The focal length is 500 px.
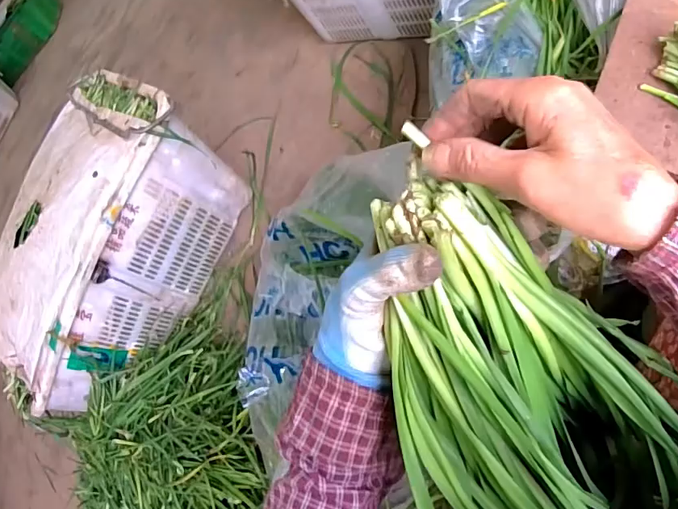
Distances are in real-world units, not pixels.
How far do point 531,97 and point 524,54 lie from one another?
43.2 centimetres

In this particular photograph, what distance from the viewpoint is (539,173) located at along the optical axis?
7.67 inches

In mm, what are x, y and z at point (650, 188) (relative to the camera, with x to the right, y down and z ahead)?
(125, -30, 173)

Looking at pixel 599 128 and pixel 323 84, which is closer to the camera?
pixel 599 128

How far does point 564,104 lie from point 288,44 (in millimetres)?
1193

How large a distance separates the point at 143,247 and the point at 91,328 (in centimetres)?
18.5

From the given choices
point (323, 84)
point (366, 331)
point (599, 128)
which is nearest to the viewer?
point (599, 128)

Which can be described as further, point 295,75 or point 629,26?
point 295,75

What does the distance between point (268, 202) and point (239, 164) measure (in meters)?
0.162

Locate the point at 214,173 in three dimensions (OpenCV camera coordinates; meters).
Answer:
(-0.256, -0.159, 0.963)

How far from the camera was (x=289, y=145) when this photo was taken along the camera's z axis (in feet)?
3.676

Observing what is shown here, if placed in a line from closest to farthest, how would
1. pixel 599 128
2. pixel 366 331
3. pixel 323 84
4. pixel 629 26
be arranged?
pixel 599 128 → pixel 366 331 → pixel 629 26 → pixel 323 84

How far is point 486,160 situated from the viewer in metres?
0.214

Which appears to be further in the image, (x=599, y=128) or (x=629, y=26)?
(x=629, y=26)

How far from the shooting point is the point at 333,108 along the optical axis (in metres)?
1.089

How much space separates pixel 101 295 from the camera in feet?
2.845

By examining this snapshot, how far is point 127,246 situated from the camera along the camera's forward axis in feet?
2.887

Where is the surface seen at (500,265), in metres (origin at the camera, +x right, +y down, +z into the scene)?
(0.081, 0.005, 0.239)

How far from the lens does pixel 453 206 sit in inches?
9.10

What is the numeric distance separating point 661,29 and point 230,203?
0.878m

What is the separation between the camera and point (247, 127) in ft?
4.023

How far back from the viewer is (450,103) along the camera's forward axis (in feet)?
0.780

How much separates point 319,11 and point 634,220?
103.5 cm
